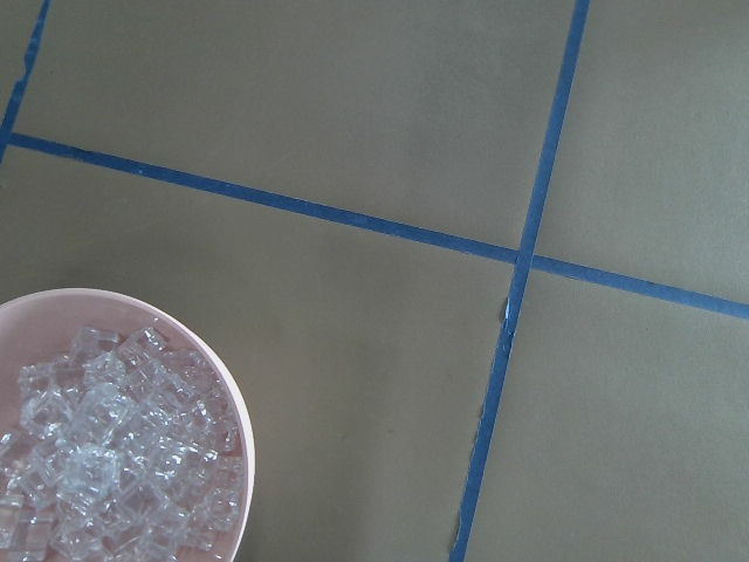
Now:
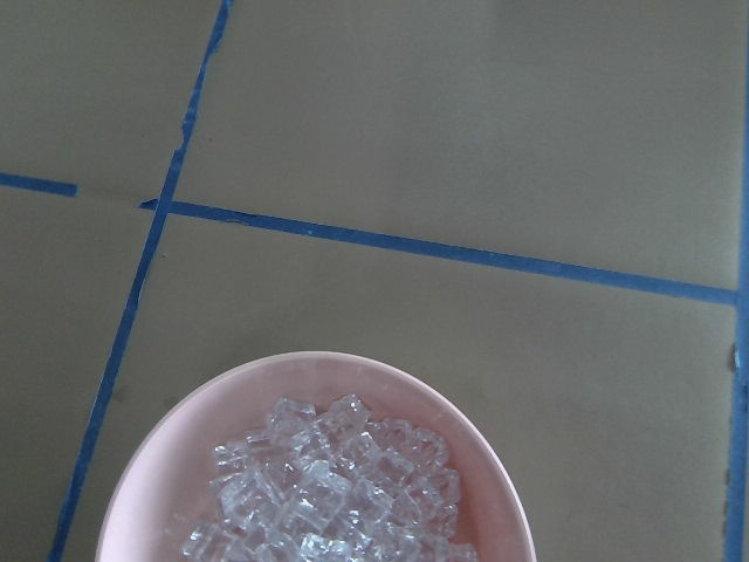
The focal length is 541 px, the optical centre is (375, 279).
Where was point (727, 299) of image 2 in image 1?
[508, 257]
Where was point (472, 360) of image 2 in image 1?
[277, 300]
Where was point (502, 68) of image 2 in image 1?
[338, 20]
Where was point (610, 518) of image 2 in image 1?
[378, 441]
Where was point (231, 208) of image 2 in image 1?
[67, 144]
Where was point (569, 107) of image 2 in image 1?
[395, 64]
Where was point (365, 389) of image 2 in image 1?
[159, 323]
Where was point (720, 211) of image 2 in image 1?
[517, 176]
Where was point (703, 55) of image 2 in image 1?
[529, 21]
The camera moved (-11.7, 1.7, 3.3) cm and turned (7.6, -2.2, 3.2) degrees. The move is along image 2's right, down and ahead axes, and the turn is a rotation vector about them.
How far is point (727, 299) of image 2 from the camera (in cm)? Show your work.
Match in image 1: (508, 257)
Lens distortion: small
Without the rotation = (508, 257) rotated by (-7.6, 2.2, -3.2) degrees = (531, 321)
Parallax in x = 531 - 727 = -196 px
Pixels from centre = 531 - 375 = 156 px
Depth = (focal length * move right - pixels from centre * move ahead) / parallax = (541 * (-11.7) - 156 * 3.3) / (-196) = (-6329.7 - 514.8) / (-196) = -6844.5 / (-196) = 34.9 cm
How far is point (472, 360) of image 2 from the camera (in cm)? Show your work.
Match in image 1: (277, 300)
Lens distortion: small
Without the rotation = (277, 300) rotated by (-7.6, 2.2, -3.2) degrees = (300, 377)
Parallax in x = 300 - 472 = -172 px
Pixels from centre = 300 - 375 = -75 px
Depth = (focal length * move right - pixels from centre * move ahead) / parallax = (541 * (-11.7) - (-75) * 3.3) / (-172) = (-6329.7 - (-247.5)) / (-172) = -6082.2 / (-172) = 35.4 cm
